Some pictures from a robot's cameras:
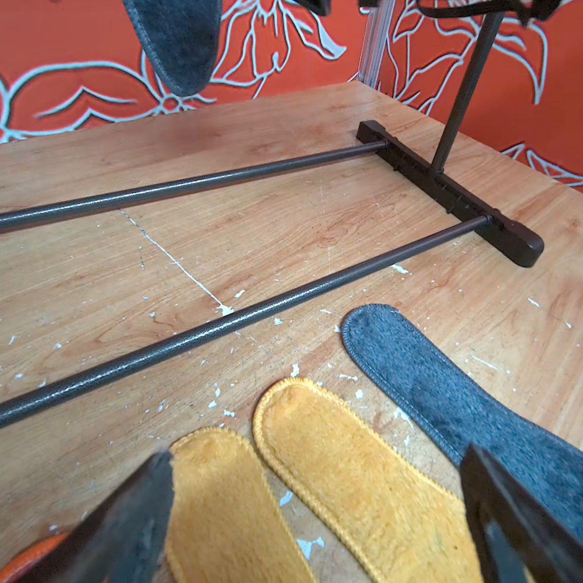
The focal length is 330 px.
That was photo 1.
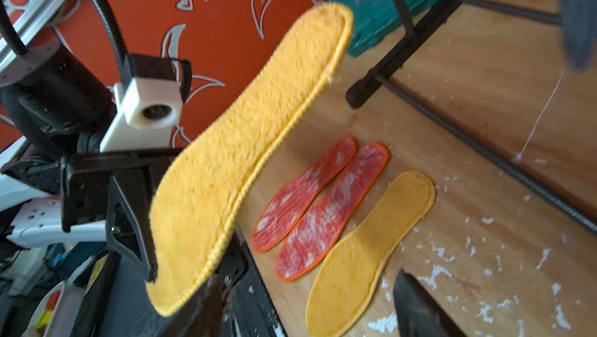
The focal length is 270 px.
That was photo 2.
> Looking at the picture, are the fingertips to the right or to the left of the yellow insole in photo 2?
right
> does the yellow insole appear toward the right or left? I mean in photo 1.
right
